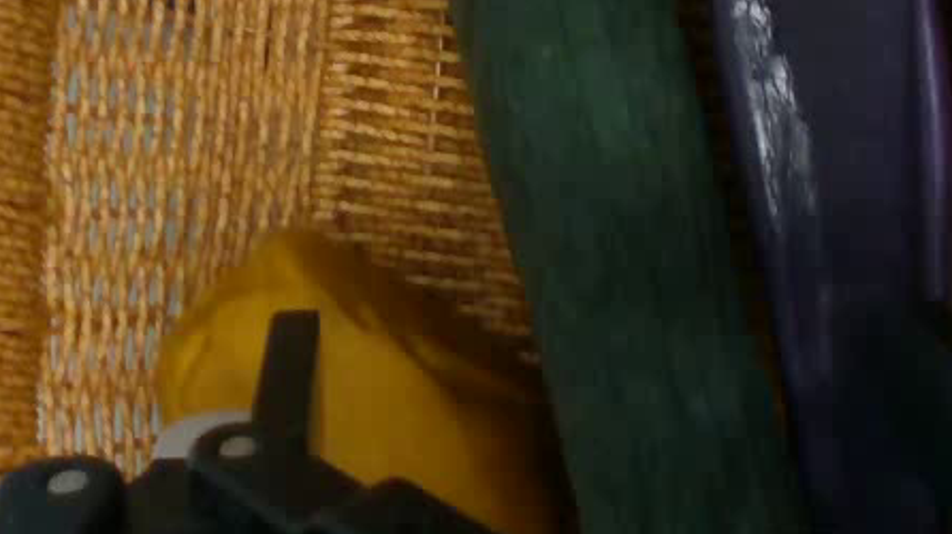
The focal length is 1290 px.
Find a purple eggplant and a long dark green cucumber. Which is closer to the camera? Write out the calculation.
Purple eggplant: pixel (848, 114), depth ≈ 19.8 cm
Long dark green cucumber: pixel (560, 114), depth ≈ 21.8 cm
Compare the depths: 19.8 < 21.8
Answer: purple eggplant
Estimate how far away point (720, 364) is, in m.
0.21
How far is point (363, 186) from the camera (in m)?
0.28
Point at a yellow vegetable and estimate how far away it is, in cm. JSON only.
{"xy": [346, 370], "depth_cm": 23.4}
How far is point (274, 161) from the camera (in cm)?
28.9
